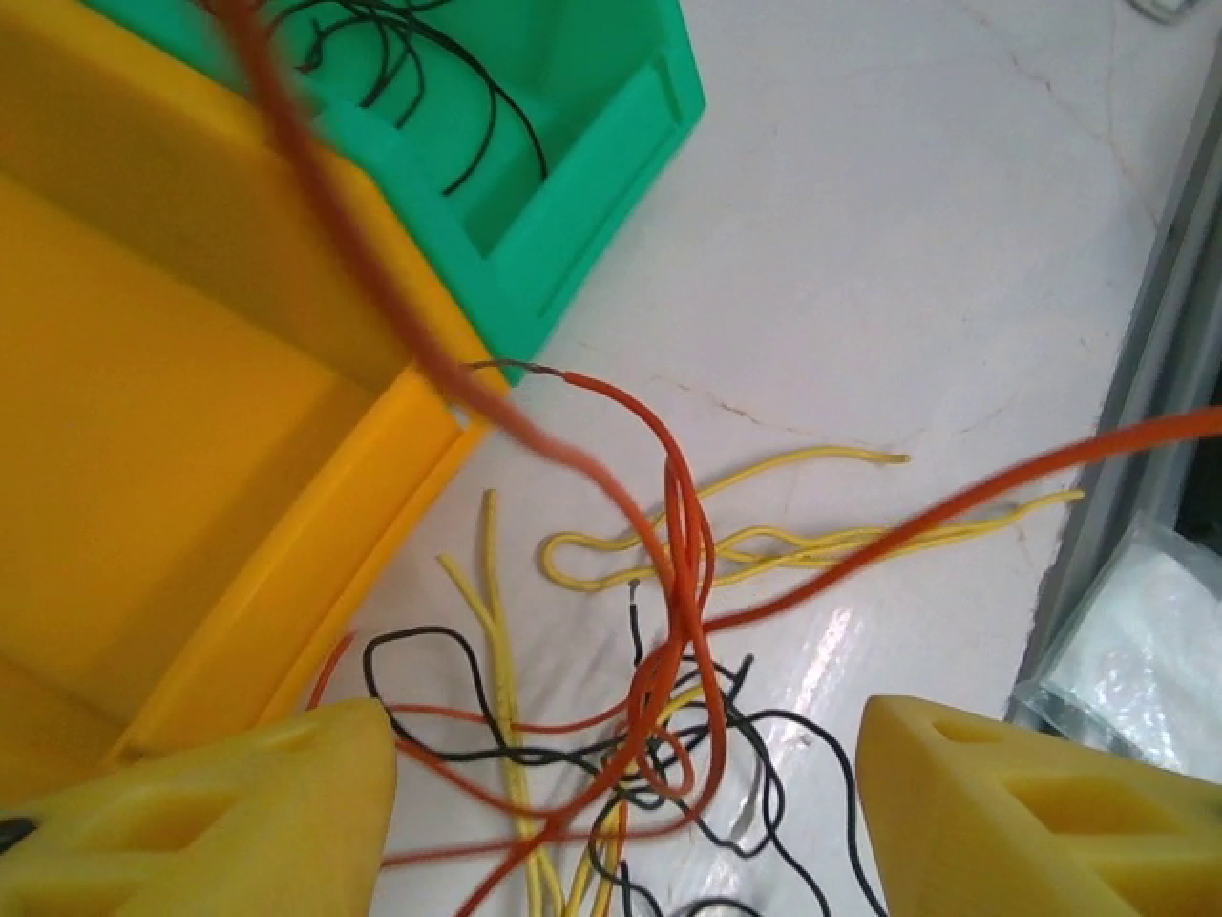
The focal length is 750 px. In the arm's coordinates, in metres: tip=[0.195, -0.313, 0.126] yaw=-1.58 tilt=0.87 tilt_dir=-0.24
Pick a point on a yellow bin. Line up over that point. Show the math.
Yellow bin: at (287, 572)
Going straight down, the gripper lands at: (516, 754)
Offset right in the picture ≈ -0.052 m
Offset up in the picture ≈ 0.033 m
Picture right, in the arm's axes = (cos(yaw), sin(yaw)) = (cos(-1.58), sin(-1.58)) = (-0.009, -1.000)
Picture up, in the arm's axes = (-sin(yaw), cos(yaw)) = (1.000, -0.009)
Move = offset right × picture right + offset up × picture up = -0.052 × (-0.009, -1.000) + 0.033 × (1.000, -0.009) = (0.033, 0.052) m
Goal = tip + move = (0.195, -0.313) + (0.033, 0.052) = (0.228, -0.261) m
Length of the move = √(0.033² + 0.052²) = 0.062 m
Lined up before the move (within 0.02 m)? 0.062 ≥ 0.02, so no
